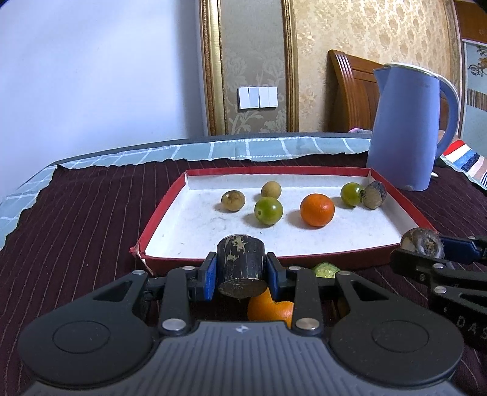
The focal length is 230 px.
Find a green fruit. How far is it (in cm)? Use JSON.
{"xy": [268, 210], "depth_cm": 26.3}
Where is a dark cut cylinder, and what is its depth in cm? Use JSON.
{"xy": [240, 255], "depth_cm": 13.4}
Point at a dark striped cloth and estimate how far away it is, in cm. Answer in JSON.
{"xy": [68, 246], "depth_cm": 24.6}
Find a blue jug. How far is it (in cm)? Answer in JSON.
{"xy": [404, 149], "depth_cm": 32.1}
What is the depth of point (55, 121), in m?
0.693
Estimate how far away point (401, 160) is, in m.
0.332
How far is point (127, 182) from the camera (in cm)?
40.8
